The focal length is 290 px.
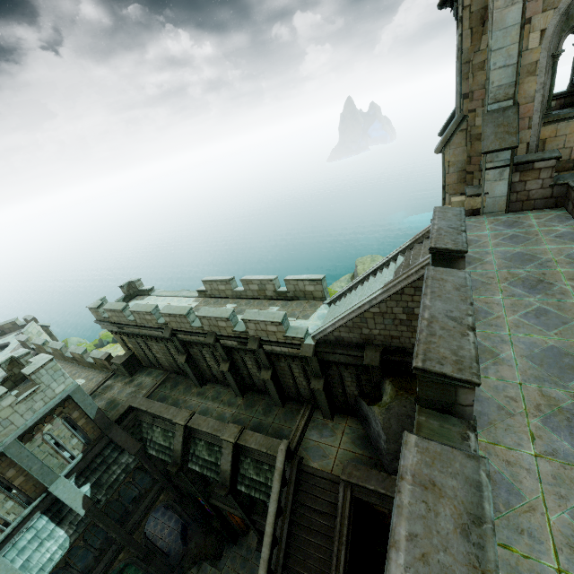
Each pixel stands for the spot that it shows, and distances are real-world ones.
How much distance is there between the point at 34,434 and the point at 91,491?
179 inches

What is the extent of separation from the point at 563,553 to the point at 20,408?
1916cm

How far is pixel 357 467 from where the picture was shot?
38.4 ft

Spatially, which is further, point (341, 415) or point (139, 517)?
point (139, 517)

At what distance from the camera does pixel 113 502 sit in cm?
1914

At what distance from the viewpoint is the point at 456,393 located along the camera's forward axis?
11.1 feet

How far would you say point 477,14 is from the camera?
8.59 meters

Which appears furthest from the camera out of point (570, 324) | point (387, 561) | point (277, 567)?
point (277, 567)

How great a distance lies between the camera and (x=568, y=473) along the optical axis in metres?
3.51

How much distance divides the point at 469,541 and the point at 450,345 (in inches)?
78.0

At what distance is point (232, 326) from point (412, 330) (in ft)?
27.3

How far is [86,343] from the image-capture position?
48750 millimetres

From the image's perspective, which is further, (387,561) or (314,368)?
(314,368)

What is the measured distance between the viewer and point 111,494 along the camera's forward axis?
1612 centimetres

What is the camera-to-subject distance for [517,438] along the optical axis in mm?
3984

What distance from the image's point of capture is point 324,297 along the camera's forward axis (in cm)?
1530

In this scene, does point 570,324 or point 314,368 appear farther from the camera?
point 314,368

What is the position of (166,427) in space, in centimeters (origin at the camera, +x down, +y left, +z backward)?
(848, 729, -1734)

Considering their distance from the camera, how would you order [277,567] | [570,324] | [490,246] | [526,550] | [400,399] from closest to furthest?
[526,550], [570,324], [490,246], [400,399], [277,567]

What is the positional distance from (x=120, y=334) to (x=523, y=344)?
23.3 metres

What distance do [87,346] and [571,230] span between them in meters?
58.5

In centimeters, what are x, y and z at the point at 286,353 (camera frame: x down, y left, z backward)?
(319, 2, -1370)

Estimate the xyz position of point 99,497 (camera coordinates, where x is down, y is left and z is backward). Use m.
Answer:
(11.59, 10.36, -15.82)
